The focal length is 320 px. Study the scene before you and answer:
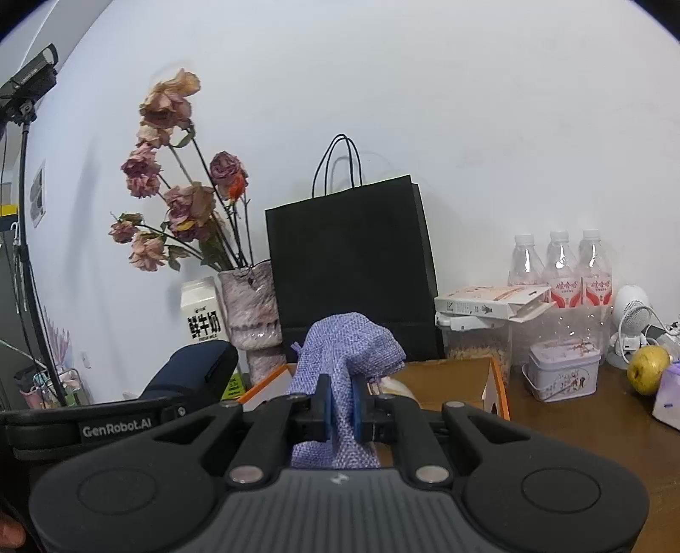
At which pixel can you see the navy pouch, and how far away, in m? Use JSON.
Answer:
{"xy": [191, 370], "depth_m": 0.211}

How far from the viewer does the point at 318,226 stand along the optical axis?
464mm

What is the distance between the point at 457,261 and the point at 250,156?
18.27 inches

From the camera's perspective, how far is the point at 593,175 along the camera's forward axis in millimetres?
366

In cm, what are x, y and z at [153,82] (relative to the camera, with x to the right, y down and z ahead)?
(-57.0, -68.0, 64.9)

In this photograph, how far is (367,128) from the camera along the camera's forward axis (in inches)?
19.60

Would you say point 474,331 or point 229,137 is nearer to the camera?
point 474,331

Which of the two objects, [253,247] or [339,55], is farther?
[253,247]

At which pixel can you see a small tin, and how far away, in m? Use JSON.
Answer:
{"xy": [563, 370], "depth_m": 0.342}

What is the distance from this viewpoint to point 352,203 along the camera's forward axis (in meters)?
0.433

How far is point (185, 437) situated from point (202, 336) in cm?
51.3

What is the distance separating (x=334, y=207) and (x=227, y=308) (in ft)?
0.866

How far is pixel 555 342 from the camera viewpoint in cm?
39.5

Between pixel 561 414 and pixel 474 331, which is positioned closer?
pixel 561 414

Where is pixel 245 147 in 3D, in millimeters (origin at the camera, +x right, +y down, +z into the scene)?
(-203, -339, 593)

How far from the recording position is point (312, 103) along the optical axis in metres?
0.519

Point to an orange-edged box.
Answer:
(495, 391)

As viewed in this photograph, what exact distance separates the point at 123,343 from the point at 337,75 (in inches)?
42.83

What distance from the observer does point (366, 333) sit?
16.3cm

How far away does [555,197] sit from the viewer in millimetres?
408

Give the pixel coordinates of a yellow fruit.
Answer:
[648, 368]
